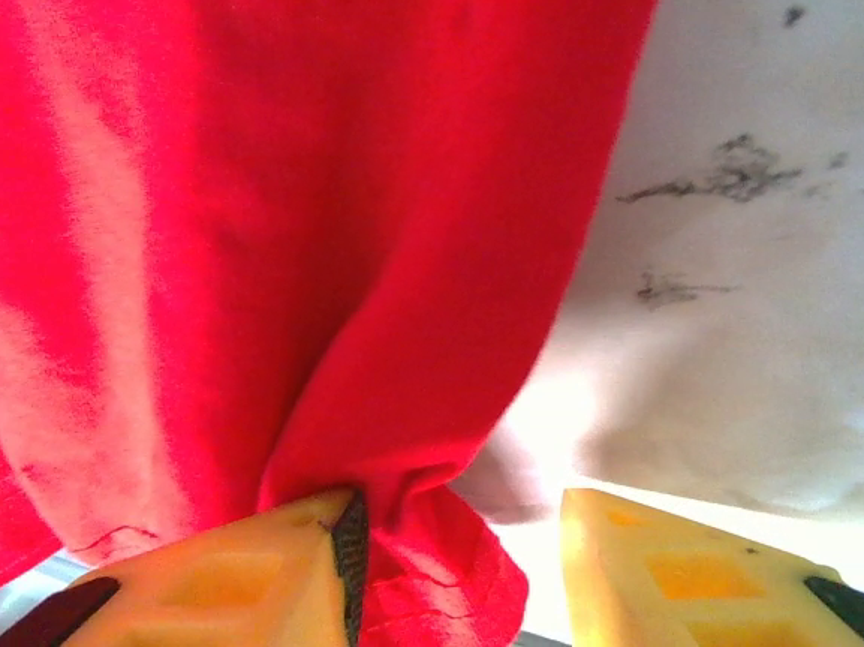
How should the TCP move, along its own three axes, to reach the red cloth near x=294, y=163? Left by 0.02 m; up by 0.06 m; back by 0.00 m
